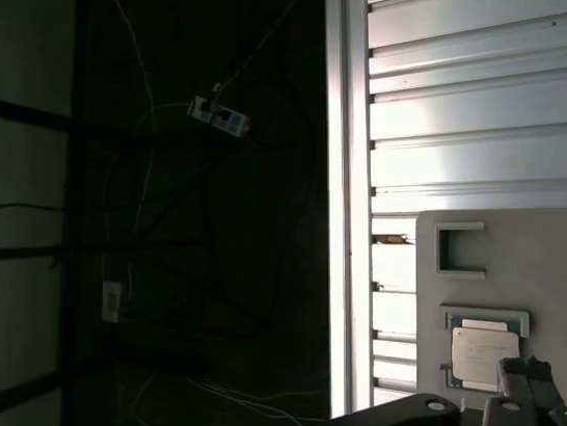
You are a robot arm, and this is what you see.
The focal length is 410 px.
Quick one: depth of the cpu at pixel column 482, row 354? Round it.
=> The camera depth at the cpu at pixel column 482, row 354 is 27 centimetres.
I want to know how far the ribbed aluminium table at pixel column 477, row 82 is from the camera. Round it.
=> In camera coordinates, the ribbed aluminium table at pixel column 477, row 82 has a depth of 30 centimetres.
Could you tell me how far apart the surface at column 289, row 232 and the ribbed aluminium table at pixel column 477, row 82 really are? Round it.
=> The estimated distance from the ribbed aluminium table at pixel column 477, row 82 to the surface at column 289, row 232 is 87 centimetres.
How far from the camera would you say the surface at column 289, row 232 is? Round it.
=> The distance between the camera and the surface at column 289, row 232 comes out to 115 centimetres.
